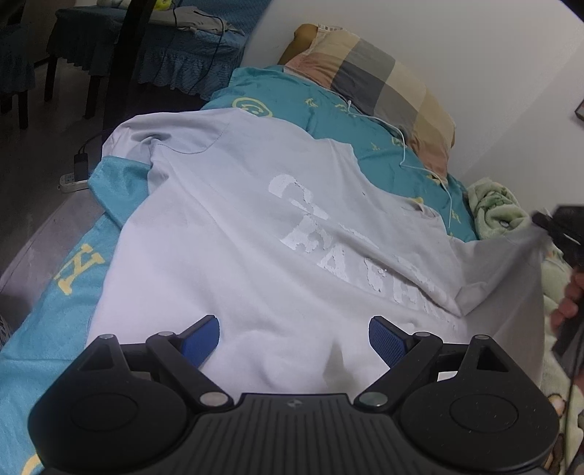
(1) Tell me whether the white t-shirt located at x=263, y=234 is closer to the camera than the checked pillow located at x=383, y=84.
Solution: Yes
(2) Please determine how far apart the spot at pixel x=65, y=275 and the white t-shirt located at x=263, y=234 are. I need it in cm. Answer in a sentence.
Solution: The distance from the spot at pixel x=65, y=275 to the white t-shirt located at x=263, y=234 is 17 centimetres.
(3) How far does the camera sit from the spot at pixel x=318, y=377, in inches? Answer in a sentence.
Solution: The distance between the lens and the spot at pixel x=318, y=377 is 7 inches.
